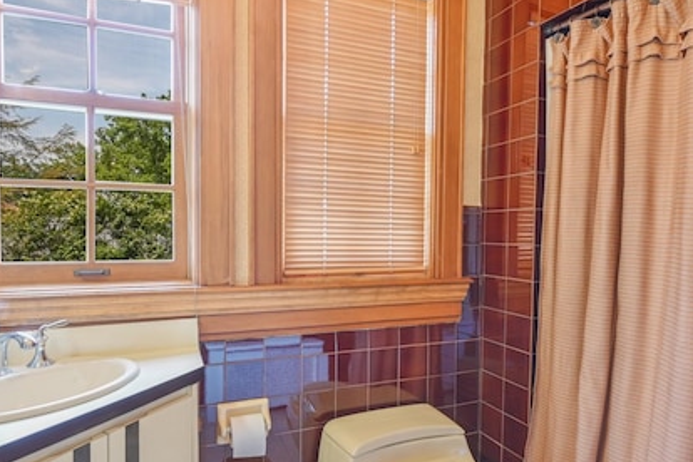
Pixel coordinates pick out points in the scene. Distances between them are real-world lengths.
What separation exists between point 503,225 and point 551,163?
0.32 meters

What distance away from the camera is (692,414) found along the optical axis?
110 centimetres

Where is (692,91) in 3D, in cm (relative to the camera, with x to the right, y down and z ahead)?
(88, -36, 114)

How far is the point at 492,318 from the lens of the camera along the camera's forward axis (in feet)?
5.91

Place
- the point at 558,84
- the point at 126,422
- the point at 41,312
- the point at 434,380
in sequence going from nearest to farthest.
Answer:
the point at 126,422 < the point at 41,312 < the point at 558,84 < the point at 434,380

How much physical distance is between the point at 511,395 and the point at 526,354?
0.20 meters

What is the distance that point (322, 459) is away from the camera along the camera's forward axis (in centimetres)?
154

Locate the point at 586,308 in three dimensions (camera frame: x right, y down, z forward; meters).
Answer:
(0.75, 0.25, 1.38)

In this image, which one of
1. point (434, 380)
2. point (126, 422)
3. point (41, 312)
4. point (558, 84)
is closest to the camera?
point (126, 422)

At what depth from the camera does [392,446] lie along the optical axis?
147 centimetres

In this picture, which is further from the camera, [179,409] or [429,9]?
[429,9]

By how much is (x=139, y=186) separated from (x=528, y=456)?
1677 millimetres

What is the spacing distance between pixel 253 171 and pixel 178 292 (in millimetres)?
472

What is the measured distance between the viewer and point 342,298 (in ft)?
5.33

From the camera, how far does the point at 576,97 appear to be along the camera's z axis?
1433 mm

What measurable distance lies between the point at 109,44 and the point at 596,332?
71.6 inches

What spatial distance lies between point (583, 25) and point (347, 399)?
1520 mm

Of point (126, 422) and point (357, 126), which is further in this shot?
point (357, 126)

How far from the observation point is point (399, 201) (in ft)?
5.85

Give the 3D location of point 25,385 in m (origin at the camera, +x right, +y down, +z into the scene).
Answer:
(-0.85, 0.41, 1.14)

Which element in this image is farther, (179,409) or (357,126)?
(357,126)

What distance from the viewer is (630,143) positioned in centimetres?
128

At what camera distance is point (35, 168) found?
1386 millimetres
